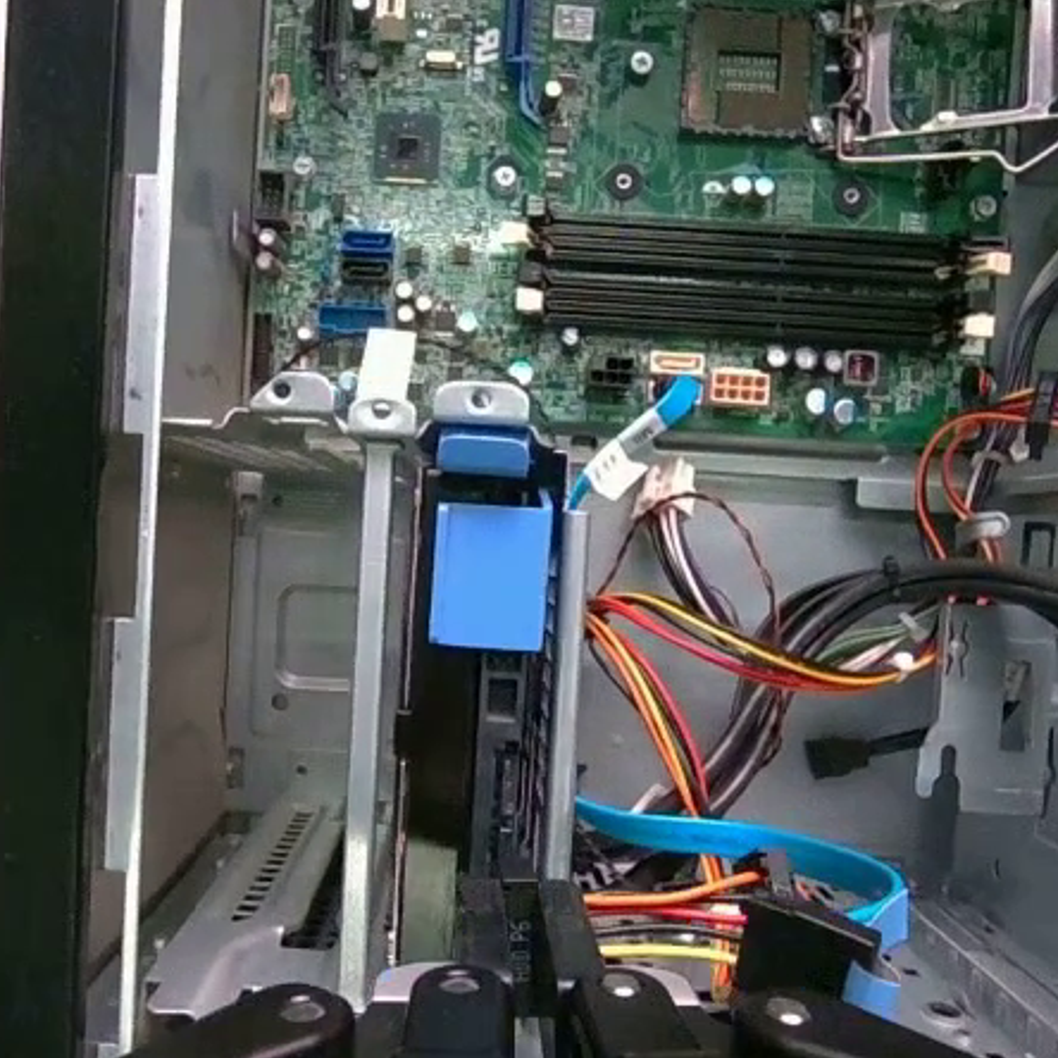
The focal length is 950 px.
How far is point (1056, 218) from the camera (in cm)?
31.7
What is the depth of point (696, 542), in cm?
32.2
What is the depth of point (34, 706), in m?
0.158
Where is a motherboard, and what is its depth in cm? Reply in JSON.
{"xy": [575, 179], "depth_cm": 30.9}
